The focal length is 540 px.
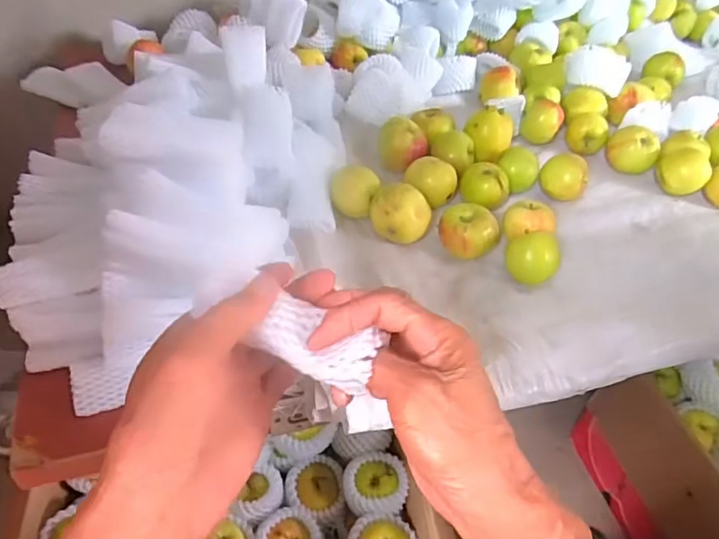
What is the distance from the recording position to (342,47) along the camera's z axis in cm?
89.0

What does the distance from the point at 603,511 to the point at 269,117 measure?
2.546 feet

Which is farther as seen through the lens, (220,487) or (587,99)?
(587,99)

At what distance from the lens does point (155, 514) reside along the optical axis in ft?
0.782

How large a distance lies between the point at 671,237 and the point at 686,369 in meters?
0.191

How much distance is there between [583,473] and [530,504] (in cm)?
72.3

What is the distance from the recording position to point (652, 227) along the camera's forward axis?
2.284 feet

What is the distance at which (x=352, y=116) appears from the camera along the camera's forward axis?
751mm

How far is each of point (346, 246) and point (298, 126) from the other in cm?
19.4

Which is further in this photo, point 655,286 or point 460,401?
point 655,286

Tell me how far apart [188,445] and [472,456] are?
135 mm

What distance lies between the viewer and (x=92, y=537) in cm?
22.8

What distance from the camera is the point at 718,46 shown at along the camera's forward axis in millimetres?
1092

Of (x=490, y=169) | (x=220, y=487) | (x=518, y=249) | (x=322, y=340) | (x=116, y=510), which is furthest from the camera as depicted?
(x=490, y=169)

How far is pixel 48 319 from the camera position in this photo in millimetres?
480

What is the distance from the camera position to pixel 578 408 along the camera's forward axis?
2.973ft

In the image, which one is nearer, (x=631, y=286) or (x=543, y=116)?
(x=631, y=286)

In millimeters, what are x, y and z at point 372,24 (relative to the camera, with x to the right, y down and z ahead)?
(20, -393, 873)

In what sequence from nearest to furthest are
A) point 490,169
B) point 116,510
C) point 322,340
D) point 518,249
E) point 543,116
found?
point 116,510 < point 322,340 < point 518,249 < point 490,169 < point 543,116

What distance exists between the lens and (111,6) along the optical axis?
99.6 centimetres

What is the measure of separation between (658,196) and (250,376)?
2.146ft

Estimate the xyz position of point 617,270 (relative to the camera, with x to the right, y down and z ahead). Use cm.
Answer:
(30.0, 0.1, 63.2)

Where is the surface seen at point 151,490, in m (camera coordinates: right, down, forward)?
(-0.090, 0.096, 0.237)
